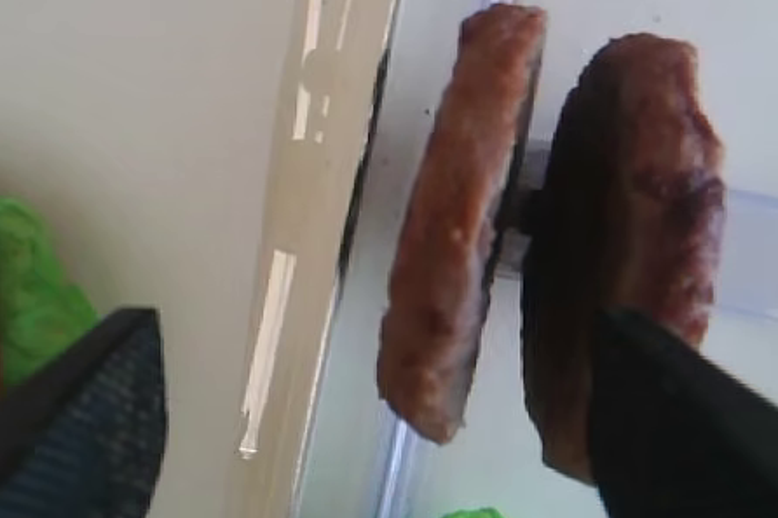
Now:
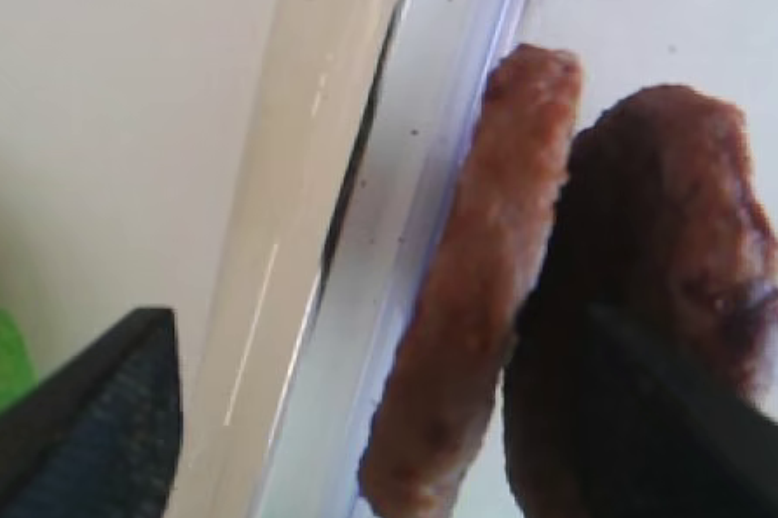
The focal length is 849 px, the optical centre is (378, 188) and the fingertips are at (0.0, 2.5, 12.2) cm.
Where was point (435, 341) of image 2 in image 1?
[422, 238]
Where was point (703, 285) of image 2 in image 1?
[649, 176]
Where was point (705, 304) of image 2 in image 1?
[653, 193]
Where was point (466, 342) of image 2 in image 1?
[450, 236]
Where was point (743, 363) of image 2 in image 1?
[689, 239]
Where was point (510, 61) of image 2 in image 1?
[480, 13]
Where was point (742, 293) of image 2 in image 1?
[683, 181]
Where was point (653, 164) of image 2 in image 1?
[615, 95]
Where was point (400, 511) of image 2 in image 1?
[410, 401]
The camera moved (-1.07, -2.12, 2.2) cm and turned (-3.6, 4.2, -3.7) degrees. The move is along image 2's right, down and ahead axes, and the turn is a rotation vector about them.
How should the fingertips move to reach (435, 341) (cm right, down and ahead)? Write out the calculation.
In image 1: (422, 238)
Lens distortion: small
Corrected for the turn = (422, 238) rotated by (3.6, -4.2, 3.7) degrees = (358, 185)
Disparity in y = 185 - 341 = -156 px
Pixels from centre = 185 - 188 = -3 px
Depth = (focal length × move down - pixels from centre × move ahead) / disparity = (849 × (-2.12) - (-3) × 2.2) / (-156) = (-1799.88 - (-6.6)) / (-156) = -1793.28 / (-156) = 11.5 cm
Right of the camera = (x - centre x) × depth / focal length = (435 - 378) × 11.5 / 849 = 0.8 cm
Down from the camera = (y - centre y) × depth / focal length = (341 - 188) × 11.5 / 849 = 2.1 cm
From the fingertips = (right, down, depth) - fingertips = (0.8, 2.1, 11.5) - (0.0, 2.5, 12.2) = (0.8, -0.4, -0.7) cm
Between the fingers? yes
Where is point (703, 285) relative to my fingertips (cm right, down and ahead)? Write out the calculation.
In image 1: (649, 176)
Lens distortion: small
Corrected for the turn = (649, 176) rotated by (3.6, -4.2, 3.7) degrees = (584, 139)
Disparity in y = 139 - 285 = -146 px
Pixels from centre = 139 - 188 = -49 px
Depth = (focal length × move down - pixels from centre × move ahead) / disparity = (849 × (-2.12) - (-49) × 2.2) / (-146) = (-1799.88 - (-107.8)) / (-146) = -1692.08 / (-146) = 11.6 cm
Right of the camera = (x - centre x) × depth / focal length = (703 - 378) × 11.6 / 849 = 4.4 cm
Down from the camera = (y - centre y) × depth / focal length = (285 - 188) × 11.6 / 849 = 1.3 cm
From the fingertips = (right, down, depth) - fingertips = (4.4, 1.3, 11.6) - (0.0, 2.5, 12.2) = (4.4, -1.2, -0.6) cm
Between the fingers? maybe
